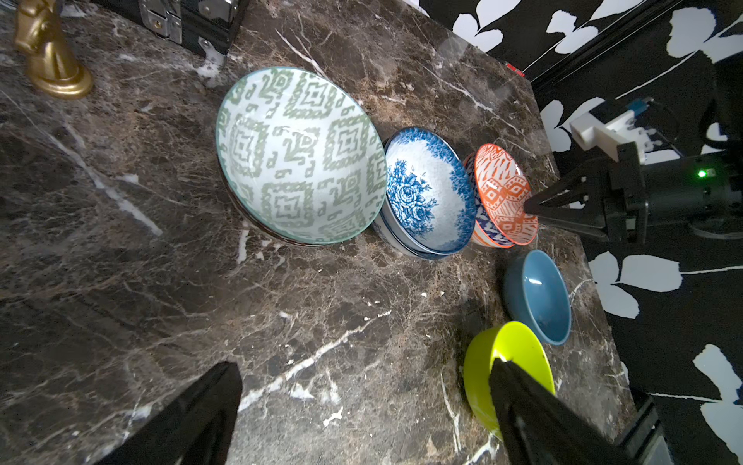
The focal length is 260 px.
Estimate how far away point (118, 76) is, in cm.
19.2
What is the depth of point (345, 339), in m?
0.230
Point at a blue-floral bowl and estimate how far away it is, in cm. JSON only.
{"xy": [429, 191], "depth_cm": 28.9}
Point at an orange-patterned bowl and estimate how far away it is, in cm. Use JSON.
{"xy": [504, 189], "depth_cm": 33.4}
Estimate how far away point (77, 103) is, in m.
0.175
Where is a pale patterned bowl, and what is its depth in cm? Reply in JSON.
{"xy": [300, 149], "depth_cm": 21.7}
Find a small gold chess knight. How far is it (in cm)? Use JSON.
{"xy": [63, 83], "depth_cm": 16.4}
